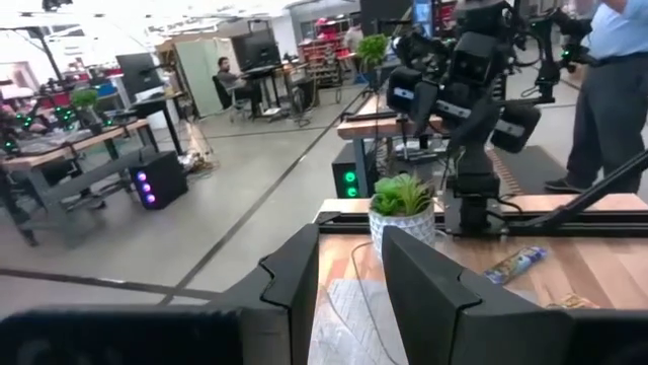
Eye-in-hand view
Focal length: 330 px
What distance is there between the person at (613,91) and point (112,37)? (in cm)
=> It's about 583.8 cm.
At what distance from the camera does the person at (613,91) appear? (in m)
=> Roughly 1.670 m.
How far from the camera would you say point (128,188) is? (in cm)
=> Point (128,188) sits about 408.8 cm away.
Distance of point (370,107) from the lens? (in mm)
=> It's about 2196 mm away.
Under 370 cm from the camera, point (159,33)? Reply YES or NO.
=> NO
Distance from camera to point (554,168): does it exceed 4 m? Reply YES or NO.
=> NO
